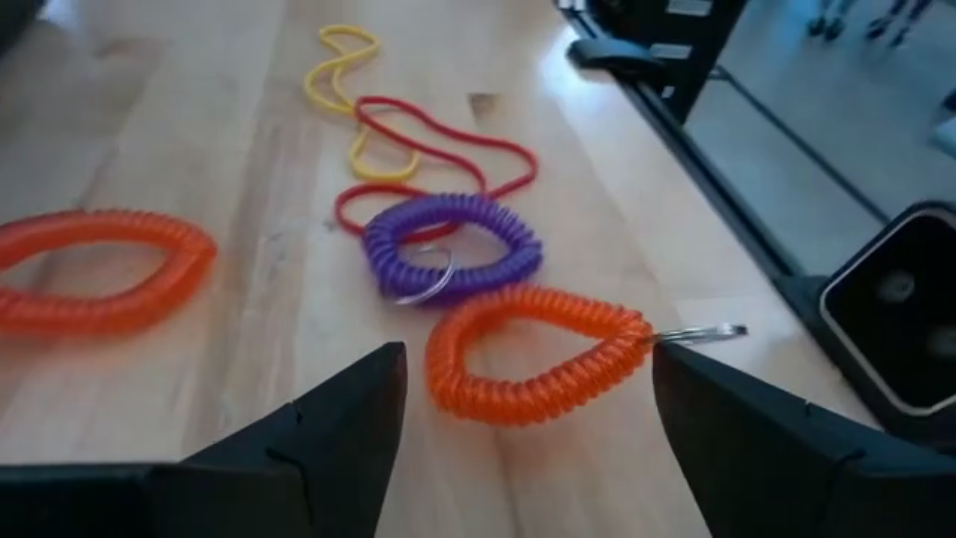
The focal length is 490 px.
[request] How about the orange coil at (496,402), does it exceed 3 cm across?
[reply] Yep
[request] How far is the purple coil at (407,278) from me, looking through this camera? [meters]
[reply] Around 0.143 m
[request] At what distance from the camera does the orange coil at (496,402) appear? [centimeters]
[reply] Around 11.0 cm
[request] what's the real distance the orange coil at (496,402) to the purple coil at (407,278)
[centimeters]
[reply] Around 5.0 cm
